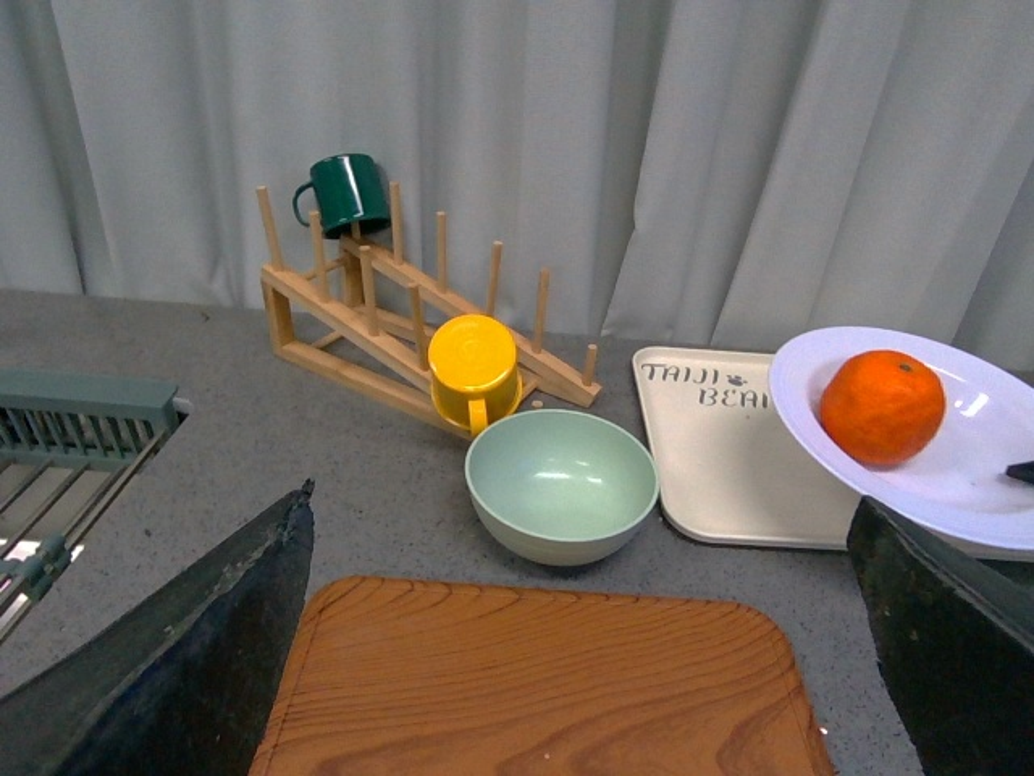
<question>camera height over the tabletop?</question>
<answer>35.1 cm.</answer>
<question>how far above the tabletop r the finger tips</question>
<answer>28.0 cm.</answer>
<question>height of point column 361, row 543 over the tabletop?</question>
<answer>0.0 cm.</answer>
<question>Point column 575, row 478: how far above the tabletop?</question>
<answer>1.5 cm.</answer>
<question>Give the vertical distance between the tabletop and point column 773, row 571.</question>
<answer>0.0 cm.</answer>
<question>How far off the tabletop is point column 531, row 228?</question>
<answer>12.5 cm.</answer>
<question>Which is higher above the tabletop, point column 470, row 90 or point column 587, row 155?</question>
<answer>Point column 470, row 90.</answer>
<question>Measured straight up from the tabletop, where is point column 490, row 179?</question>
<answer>16.9 cm.</answer>
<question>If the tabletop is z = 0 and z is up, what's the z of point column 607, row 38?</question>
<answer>30.4 cm.</answer>
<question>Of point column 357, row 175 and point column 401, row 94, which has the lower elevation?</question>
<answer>Point column 357, row 175.</answer>
